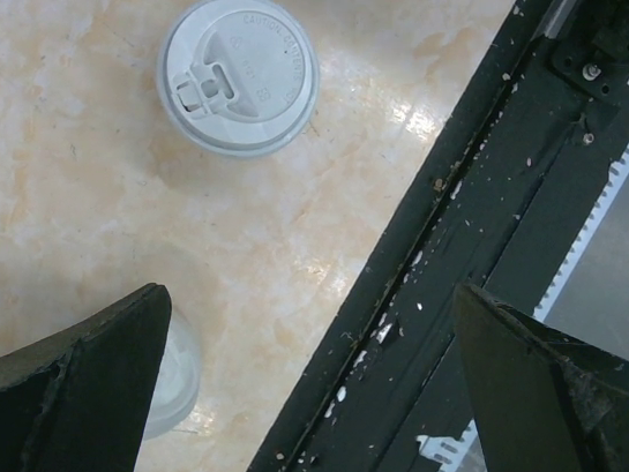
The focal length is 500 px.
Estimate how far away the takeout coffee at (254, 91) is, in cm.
26.1
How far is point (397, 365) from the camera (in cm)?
41.0
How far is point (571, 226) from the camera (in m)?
0.418
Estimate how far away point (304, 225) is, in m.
0.387
